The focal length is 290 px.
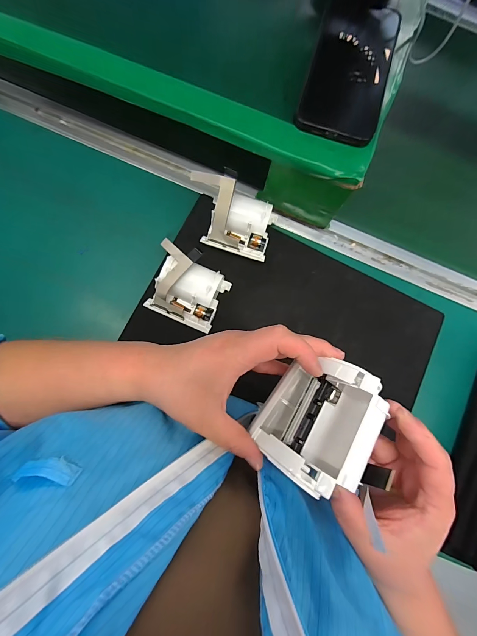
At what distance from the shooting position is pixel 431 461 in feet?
0.622

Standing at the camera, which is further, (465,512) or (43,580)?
(465,512)

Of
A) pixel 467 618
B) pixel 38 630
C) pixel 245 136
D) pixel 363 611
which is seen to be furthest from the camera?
pixel 467 618

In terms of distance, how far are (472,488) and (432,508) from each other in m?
0.197

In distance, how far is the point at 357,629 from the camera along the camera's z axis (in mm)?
163

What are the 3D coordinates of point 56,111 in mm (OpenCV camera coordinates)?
(-251, -284, 398)

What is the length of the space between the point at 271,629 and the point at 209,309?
0.253 m

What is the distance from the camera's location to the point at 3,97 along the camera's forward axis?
0.386 m

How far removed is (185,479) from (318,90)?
0.607 meters

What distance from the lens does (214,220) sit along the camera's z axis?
331 millimetres

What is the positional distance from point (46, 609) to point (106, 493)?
0.050m

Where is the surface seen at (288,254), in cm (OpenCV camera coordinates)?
(6.3, -8.0, 36.1)

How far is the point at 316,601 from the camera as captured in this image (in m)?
0.171

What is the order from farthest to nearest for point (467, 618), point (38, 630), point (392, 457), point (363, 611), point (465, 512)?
point (467, 618) → point (465, 512) → point (392, 457) → point (363, 611) → point (38, 630)

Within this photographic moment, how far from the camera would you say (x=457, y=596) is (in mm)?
1291

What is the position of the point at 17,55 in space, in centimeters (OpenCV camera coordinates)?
(-22.5, -26.8, 29.5)

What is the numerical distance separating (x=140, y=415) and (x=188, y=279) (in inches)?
5.77

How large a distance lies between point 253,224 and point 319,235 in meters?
0.105

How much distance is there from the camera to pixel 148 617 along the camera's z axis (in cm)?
13.4

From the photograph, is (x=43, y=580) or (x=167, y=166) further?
(x=167, y=166)

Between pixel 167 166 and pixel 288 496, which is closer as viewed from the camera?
pixel 288 496

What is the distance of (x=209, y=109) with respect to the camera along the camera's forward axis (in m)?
0.285

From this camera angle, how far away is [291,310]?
0.357m
